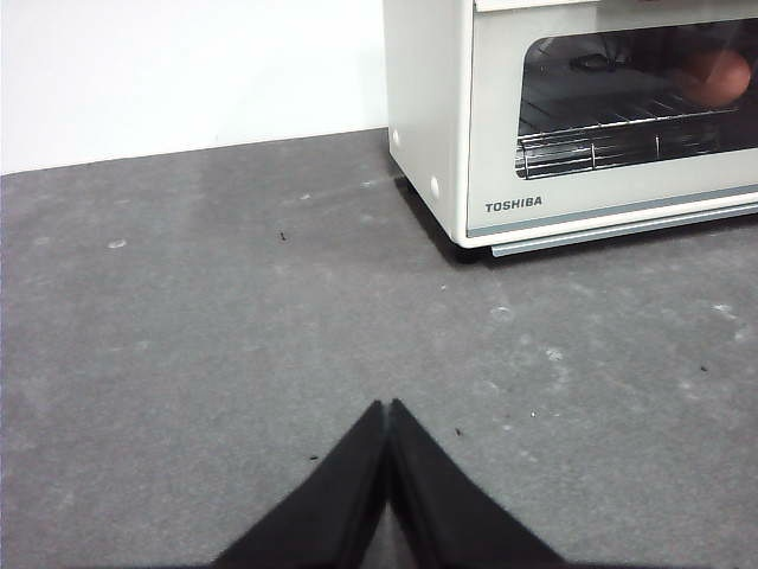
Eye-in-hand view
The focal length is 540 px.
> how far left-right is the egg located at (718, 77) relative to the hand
Measured left/right from the fingertips, the egg located at (718, 77) sits 0.218 m right.
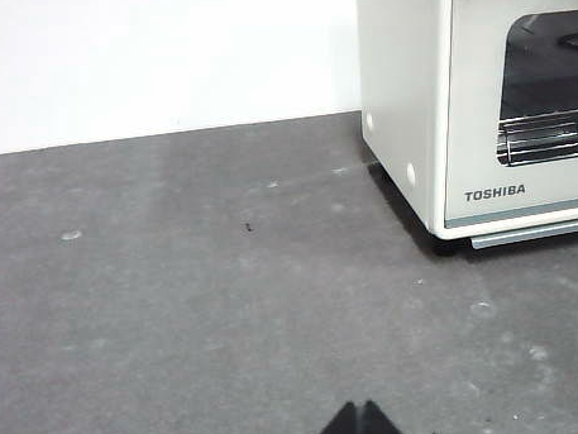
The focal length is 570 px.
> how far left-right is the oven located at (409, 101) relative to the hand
Measured left/right from the fingertips, the oven located at (409, 101) sits 0.030 m right.
